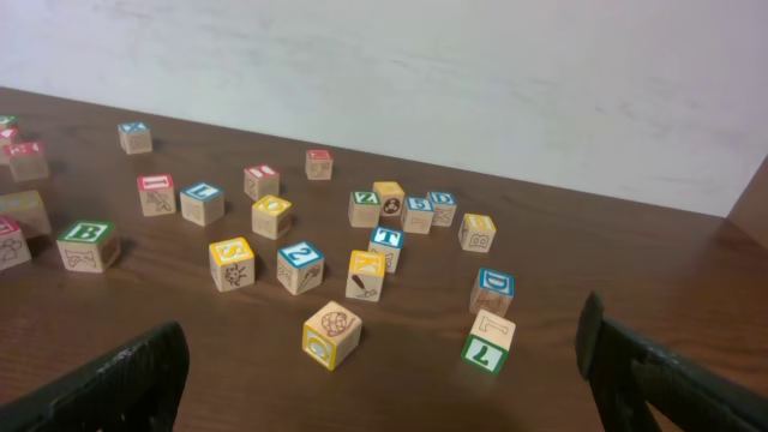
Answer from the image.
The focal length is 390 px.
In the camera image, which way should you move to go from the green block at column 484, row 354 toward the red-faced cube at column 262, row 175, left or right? left
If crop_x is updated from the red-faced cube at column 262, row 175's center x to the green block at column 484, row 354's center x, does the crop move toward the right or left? right
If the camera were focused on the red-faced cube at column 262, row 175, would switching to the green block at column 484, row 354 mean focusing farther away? no
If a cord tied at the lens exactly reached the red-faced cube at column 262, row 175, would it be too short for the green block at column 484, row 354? no
